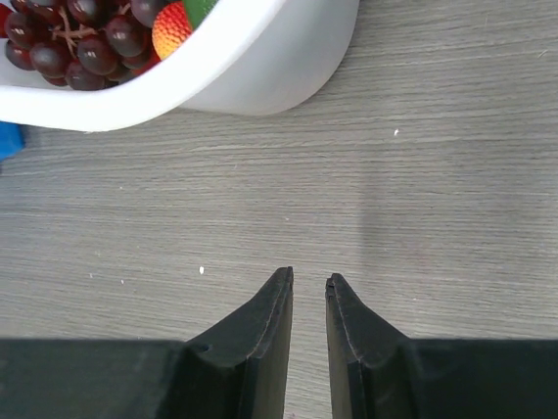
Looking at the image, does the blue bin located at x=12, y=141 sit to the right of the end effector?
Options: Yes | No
No
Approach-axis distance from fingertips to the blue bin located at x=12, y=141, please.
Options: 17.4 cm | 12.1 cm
17.4 cm
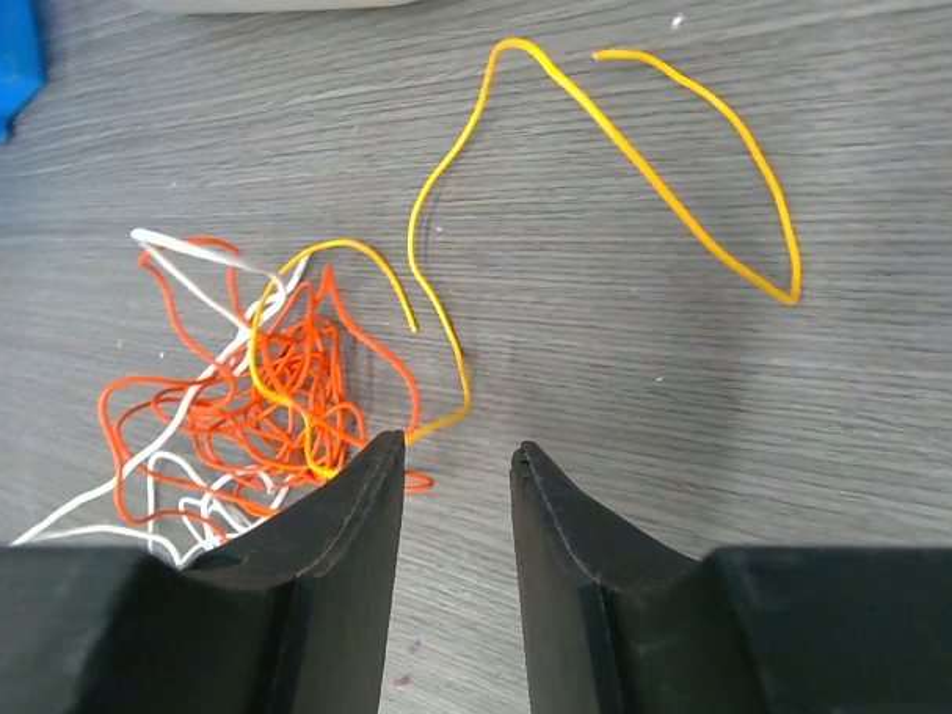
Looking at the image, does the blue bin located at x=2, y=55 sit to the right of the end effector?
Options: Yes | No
No
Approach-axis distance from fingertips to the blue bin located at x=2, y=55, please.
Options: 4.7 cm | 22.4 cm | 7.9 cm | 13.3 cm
22.4 cm
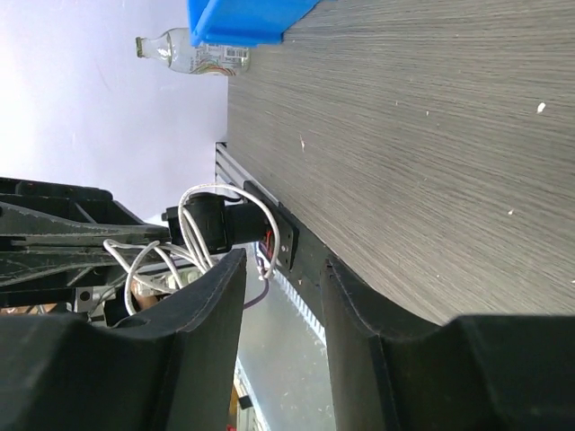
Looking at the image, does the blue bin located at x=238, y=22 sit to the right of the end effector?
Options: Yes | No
No
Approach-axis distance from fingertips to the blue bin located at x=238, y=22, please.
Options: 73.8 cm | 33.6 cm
33.6 cm
